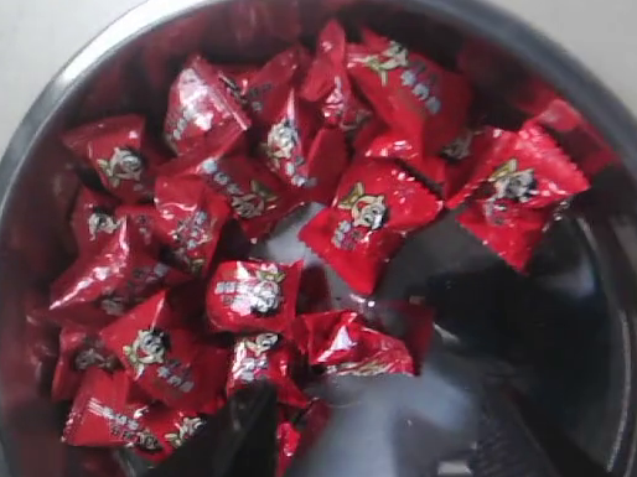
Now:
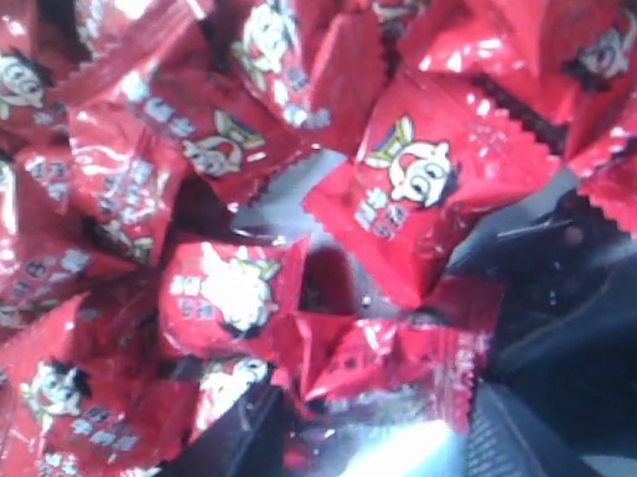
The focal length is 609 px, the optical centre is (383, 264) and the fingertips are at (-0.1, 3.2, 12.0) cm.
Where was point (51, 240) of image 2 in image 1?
[147, 258]
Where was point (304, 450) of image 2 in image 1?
[307, 400]
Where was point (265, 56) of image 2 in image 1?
[281, 149]
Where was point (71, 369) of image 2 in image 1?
[160, 332]
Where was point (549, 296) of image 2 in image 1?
[446, 284]
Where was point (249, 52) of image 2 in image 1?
[271, 148]
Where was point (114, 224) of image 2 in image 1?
[181, 250]
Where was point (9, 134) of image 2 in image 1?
[113, 197]
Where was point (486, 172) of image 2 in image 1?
[405, 210]
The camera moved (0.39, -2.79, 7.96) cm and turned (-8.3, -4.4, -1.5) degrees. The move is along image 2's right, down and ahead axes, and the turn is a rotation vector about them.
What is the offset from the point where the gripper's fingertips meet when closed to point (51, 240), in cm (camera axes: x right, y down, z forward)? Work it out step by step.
Same point in image 1: (147, 258)
Lens distortion: small
Without the rotation = (147, 258) rotated by (8.3, 4.4, 1.5) degrees = (198, 165)
Parallax in x = 198 - 51 = 147 px
Pixels from centre = 198 - 383 = -185 px
Depth = (focal length * move right - pixels from centre * move ahead) / parallax = (609 * 0.39 - (-185) * 7.96) / 147 = (237.51 - (-1472.6)) / 147 = 1710.11 / 147 = 11.6 cm
Right of the camera = (x - centre x) * depth / focal length = (51 - 383) * 11.6 / 609 = -6.3 cm
Down from the camera = (y - centre y) * depth / focal length = (240 - 264) * 11.6 / 609 = -0.5 cm
Offset = (right, down, depth) - fingertips = (-6.3, -0.5, 11.6) - (-0.1, 3.2, 12.0) = (-6.2, -3.7, -0.4) cm
Would the fingertips close on that exact spot? no
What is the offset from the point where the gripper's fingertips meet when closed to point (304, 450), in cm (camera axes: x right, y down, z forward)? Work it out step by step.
Same point in image 1: (307, 400)
Lens distortion: small
Without the rotation = (307, 400) rotated by (8.3, 4.4, 1.5) degrees = (353, 308)
Parallax in y = 308 - 450 = -142 px
Pixels from centre = 308 - 264 = 44 px
Depth = (focal length * move down - pixels from centre * move ahead) / parallax = (609 * (-2.79) - 44 * 7.96) / (-142) = (-1699.11 - 350.24) / (-142) = -2049.35 / (-142) = 14.4 cm
Right of the camera = (x - centre x) * depth / focal length = (304 - 383) * 14.4 / 609 = -1.9 cm
Down from the camera = (y - centre y) * depth / focal length = (450 - 264) * 14.4 / 609 = 4.4 cm
Offset = (right, down, depth) - fingertips = (-1.9, 4.4, 14.4) - (-0.1, 3.2, 12.0) = (-1.8, 1.2, 2.4) cm
Would the fingertips close on that exact spot? no
